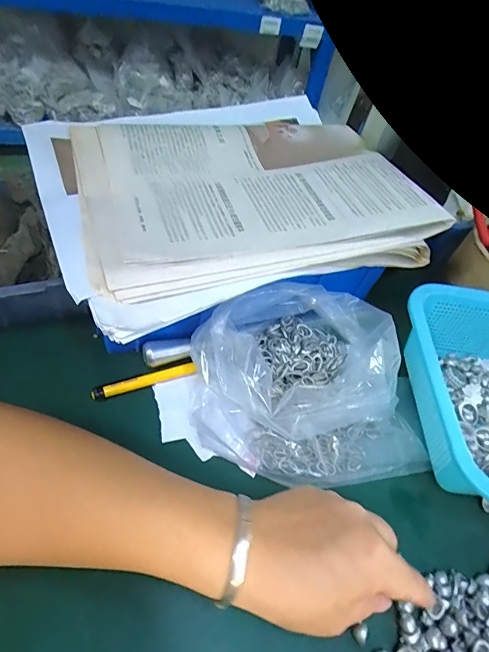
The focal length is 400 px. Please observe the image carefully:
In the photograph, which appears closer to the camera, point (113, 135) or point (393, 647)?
point (393, 647)

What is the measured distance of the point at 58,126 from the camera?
1.240 ft

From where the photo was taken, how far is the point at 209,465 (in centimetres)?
31.0

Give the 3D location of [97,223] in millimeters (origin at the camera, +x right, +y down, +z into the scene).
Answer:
(-108, -75, 295)

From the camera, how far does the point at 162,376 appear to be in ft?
1.105

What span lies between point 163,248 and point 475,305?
0.296 m

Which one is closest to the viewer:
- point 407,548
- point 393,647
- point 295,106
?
point 393,647

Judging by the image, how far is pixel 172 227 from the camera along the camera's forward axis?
296 millimetres

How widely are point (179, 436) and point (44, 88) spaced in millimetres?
1606

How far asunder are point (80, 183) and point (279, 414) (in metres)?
0.237

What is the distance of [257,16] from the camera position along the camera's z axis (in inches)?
57.46

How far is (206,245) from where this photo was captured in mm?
285

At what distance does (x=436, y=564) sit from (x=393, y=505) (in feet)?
0.153

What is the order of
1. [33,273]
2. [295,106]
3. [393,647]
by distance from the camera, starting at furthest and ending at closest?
[295,106], [33,273], [393,647]

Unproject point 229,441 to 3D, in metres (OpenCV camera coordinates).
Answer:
(-0.012, 0.091, 0.317)

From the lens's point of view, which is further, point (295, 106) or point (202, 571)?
point (295, 106)

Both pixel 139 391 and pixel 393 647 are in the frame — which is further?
pixel 139 391

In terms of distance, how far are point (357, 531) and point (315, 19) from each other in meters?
1.667

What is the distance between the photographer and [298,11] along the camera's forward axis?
1.365 meters

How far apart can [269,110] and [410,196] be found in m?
0.197

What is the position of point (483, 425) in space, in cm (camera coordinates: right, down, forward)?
(21.7, 9.1, 36.4)

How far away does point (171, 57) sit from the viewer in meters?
1.416

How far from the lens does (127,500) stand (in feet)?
0.708
